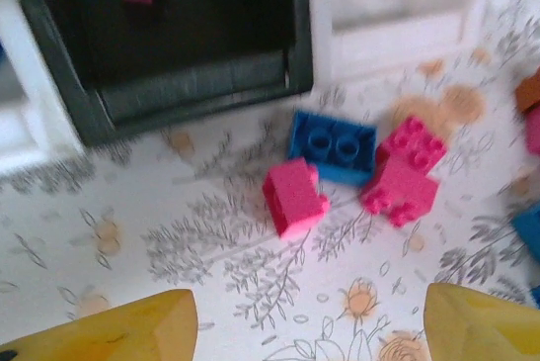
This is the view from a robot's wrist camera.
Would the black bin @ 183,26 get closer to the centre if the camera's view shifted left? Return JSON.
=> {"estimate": "yes"}
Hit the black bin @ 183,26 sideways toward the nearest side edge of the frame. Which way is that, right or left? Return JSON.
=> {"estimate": "left"}
